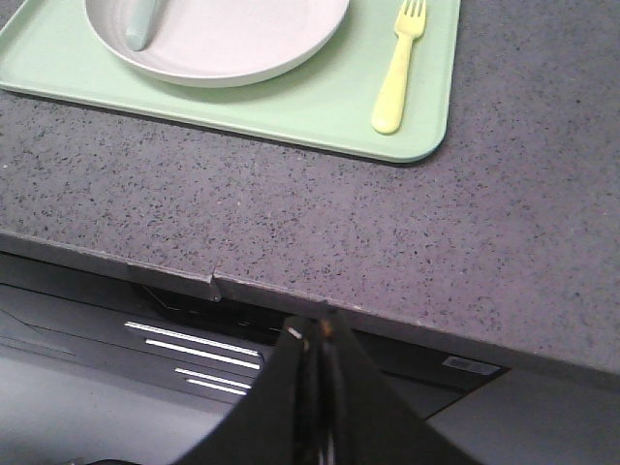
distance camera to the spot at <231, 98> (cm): 38.0
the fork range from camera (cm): 39.2
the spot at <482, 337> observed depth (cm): 29.1
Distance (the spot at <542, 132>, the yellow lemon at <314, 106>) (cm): no yellow lemon in view
